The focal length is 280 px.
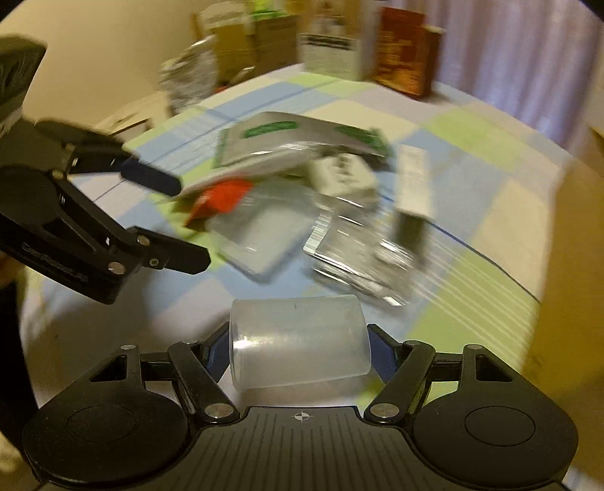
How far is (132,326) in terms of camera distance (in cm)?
19.0

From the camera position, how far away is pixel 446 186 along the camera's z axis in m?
0.273

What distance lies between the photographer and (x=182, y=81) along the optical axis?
3.031ft

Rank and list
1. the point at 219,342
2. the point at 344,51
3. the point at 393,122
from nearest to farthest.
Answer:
the point at 219,342
the point at 393,122
the point at 344,51

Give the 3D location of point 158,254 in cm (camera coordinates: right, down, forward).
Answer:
(-7.1, -0.4, 12.9)

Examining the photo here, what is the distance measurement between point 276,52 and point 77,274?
1312 mm

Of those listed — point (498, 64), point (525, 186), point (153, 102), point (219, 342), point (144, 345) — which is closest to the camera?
point (219, 342)

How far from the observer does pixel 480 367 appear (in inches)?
2.93

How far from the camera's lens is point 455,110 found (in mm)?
398

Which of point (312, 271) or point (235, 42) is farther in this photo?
point (235, 42)

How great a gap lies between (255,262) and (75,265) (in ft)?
0.487

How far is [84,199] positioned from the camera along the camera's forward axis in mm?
103

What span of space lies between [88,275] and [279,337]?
0.287ft

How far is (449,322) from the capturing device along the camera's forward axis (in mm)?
185

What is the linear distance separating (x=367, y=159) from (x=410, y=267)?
0.450ft

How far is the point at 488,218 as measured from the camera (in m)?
0.244

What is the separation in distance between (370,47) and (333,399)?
0.556 m

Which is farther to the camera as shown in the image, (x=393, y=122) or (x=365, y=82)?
(x=365, y=82)

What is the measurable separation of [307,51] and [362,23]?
0.137 m

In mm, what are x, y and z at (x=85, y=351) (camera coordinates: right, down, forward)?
(-178, 74, 175)

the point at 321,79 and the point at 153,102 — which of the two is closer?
the point at 321,79

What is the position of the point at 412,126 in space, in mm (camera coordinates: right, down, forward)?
(161, -194, 352)

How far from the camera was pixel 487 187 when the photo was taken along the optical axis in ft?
0.898
